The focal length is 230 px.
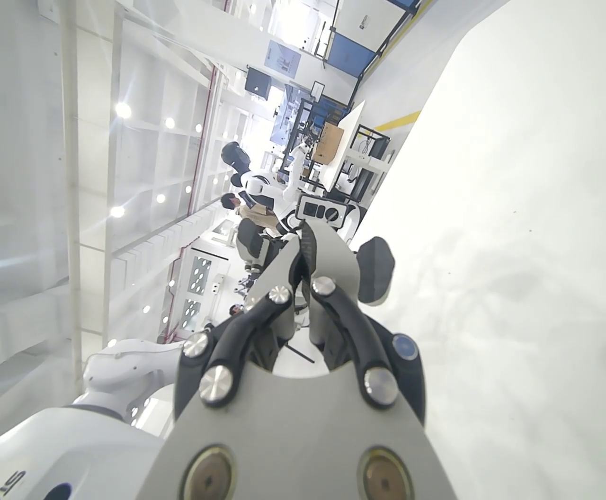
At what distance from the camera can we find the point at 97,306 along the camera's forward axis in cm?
390.9

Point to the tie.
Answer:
(301, 355)

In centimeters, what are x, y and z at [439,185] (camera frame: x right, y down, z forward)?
(21.8, -8.8, 34.9)

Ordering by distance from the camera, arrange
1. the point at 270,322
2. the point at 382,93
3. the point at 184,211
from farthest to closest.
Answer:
the point at 184,211
the point at 382,93
the point at 270,322

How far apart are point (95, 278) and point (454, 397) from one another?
5.33m

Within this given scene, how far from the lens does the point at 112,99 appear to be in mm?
2978

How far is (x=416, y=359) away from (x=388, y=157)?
2263 millimetres

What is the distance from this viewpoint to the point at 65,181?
3182 millimetres

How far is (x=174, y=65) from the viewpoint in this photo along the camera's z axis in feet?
13.75

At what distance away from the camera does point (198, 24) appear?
377.0 cm

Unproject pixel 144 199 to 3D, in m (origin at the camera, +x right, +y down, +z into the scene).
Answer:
(-3.436, -0.857, 4.451)

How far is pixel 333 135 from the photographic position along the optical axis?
5.389 feet

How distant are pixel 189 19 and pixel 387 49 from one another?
3.51m

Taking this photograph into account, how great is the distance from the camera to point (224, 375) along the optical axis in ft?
0.20

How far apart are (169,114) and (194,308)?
4.66 metres

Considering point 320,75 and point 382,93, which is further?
point 320,75

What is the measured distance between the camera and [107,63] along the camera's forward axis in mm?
2806

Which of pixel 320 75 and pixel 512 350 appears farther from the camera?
pixel 320 75
